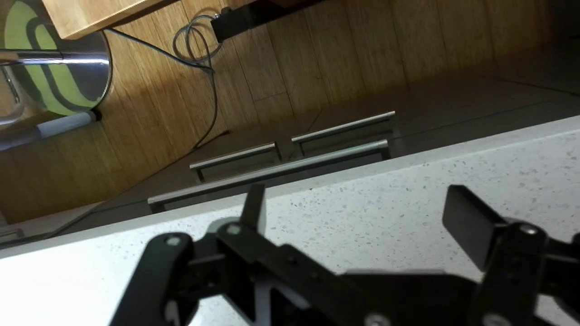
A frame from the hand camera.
Depth check: which is nearer the camera, pixel (x=258, y=96) or pixel (x=302, y=175)?
1) pixel (x=302, y=175) 2) pixel (x=258, y=96)
1
Quick one: pixel (x=14, y=171) nearer the lens than pixel (x=424, y=35)?
1) Yes 2) No
2
Depth check: is pixel (x=55, y=195) in front of pixel (x=279, y=291) from the camera's point of view?
1) Yes 2) No
2
how far is it pixel (x=14, y=171) to pixel (x=55, y=195)
1) 1.094 m 2) 0.505 m 3) 0.233 m 4) 0.108 m
3
What's the camera depth reading for pixel (x=262, y=130)?
1) 1.061 m 2) 3.542 m 3) 6.473 m 4) 1.938 m
1
How much is the distance from pixel (x=262, y=130) to pixel (x=424, y=35)?
1) 0.611 m 2) 1.156 m 3) 0.171 m 4) 0.323 m
1
